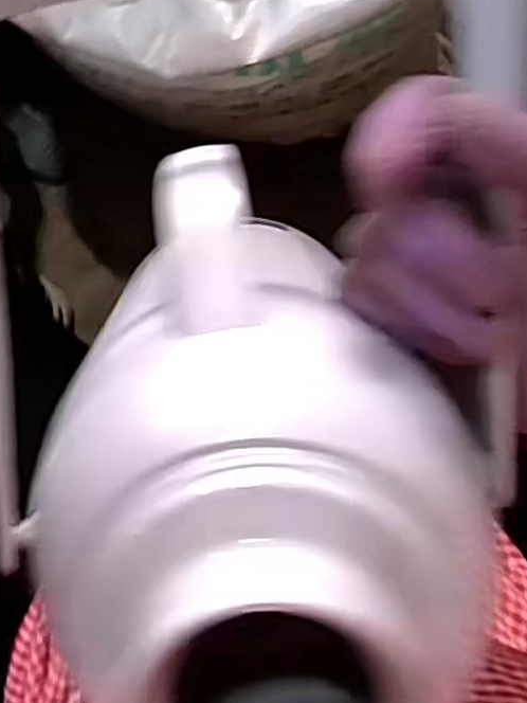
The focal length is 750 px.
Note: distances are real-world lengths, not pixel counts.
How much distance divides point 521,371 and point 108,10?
352 mm

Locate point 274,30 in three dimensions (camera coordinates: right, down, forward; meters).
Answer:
(0.005, -0.196, 0.441)

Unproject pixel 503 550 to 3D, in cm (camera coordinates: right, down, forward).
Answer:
(12.7, 10.5, 45.1)

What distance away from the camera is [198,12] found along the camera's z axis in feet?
1.461

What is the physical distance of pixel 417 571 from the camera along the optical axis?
0.201m

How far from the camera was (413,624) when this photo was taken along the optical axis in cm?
19.4

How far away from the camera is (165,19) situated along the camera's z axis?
45.4cm

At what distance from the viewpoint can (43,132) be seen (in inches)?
34.05

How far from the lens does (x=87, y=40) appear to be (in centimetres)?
45.7

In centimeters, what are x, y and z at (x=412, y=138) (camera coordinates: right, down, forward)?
(4.0, -6.0, 20.9)

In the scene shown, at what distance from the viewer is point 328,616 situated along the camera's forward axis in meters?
0.173

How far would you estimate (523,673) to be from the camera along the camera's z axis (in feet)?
0.970

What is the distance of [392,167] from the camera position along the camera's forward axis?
21.2cm
